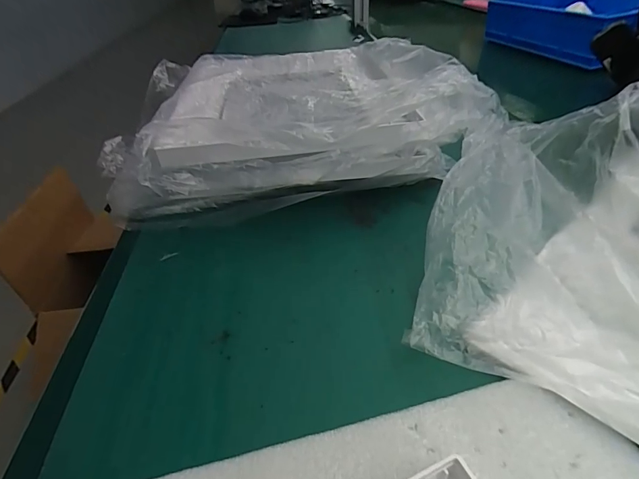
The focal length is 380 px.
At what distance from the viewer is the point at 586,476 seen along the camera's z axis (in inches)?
6.84

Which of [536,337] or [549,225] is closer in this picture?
[536,337]

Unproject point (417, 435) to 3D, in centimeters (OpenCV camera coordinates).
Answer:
(5.1, 10.2, 19.6)

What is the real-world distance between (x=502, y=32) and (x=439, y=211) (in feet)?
2.688

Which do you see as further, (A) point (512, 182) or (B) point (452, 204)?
(A) point (512, 182)

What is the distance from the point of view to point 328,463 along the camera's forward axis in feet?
0.620

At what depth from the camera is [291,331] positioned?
10.64 inches

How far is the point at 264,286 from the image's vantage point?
0.306 metres

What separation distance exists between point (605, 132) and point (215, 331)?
0.353 metres

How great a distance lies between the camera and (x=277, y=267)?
32.0cm

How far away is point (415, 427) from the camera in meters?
0.200

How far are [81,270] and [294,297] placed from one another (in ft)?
3.323

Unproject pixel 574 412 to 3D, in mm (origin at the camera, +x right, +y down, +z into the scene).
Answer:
(134, 91, 197)

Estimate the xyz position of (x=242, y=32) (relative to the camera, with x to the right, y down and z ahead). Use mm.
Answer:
(-299, -802, 1452)

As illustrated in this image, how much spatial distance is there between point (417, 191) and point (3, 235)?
113.6 cm

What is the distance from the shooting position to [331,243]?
0.335 meters

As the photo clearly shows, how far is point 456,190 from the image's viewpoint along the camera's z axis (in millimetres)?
292

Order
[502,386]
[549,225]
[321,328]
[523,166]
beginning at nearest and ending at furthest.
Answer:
[502,386], [321,328], [549,225], [523,166]

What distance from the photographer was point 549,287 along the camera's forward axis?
0.246m

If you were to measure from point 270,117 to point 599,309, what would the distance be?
0.358 m

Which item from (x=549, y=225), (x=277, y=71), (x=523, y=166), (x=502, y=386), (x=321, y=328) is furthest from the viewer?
(x=277, y=71)

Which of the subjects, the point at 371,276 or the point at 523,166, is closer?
the point at 371,276

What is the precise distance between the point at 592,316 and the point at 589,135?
0.603ft
